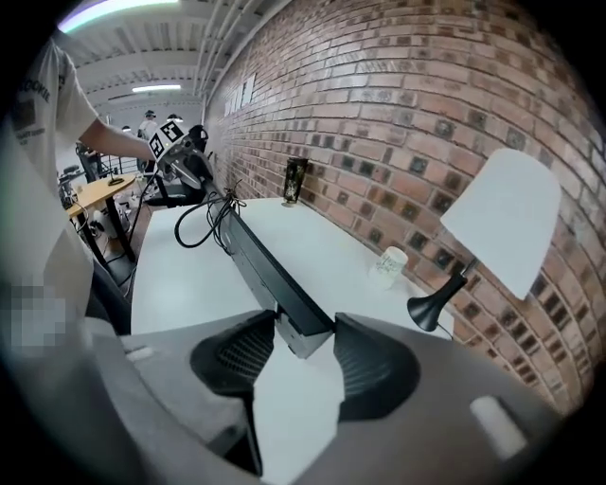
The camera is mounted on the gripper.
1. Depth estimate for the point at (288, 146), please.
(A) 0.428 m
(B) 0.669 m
(B) 0.669 m
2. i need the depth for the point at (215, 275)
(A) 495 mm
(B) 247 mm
(B) 247 mm
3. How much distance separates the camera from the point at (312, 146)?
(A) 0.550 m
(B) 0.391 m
(A) 0.550 m
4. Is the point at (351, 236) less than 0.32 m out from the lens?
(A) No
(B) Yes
(A) No
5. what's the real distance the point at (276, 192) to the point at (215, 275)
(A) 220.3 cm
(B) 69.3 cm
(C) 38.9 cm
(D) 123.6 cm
(B) 69.3 cm
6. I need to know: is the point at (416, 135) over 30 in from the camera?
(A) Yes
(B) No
(B) No
